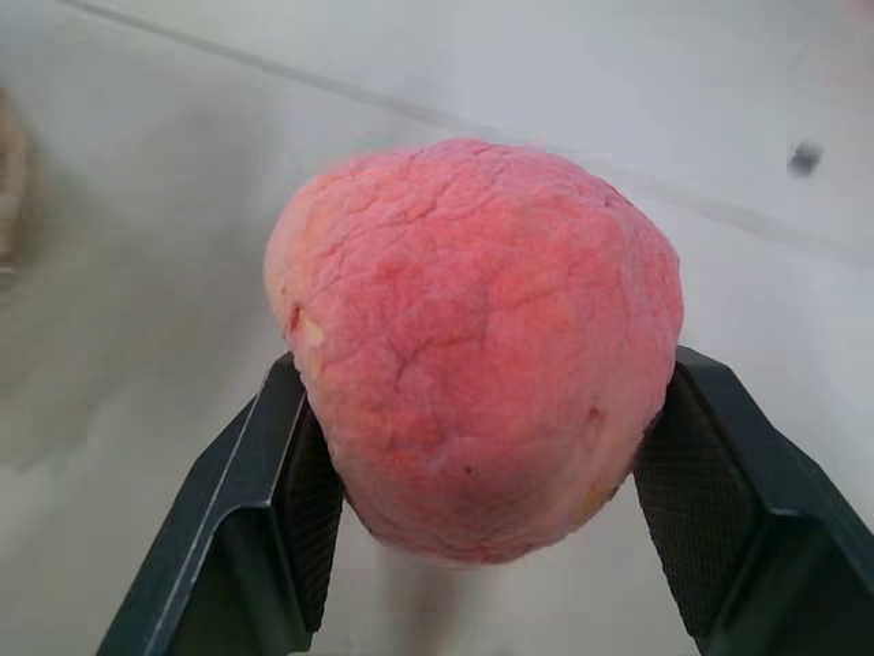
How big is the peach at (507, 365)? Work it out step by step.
Actual span ≈ 5.4 cm
Endpoints: (421, 149), (573, 529)
Span in the image = √((573 - 421)² + (529 - 149)²) = 409 px
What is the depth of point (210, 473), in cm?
6.1
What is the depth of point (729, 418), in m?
0.065
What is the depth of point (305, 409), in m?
0.066
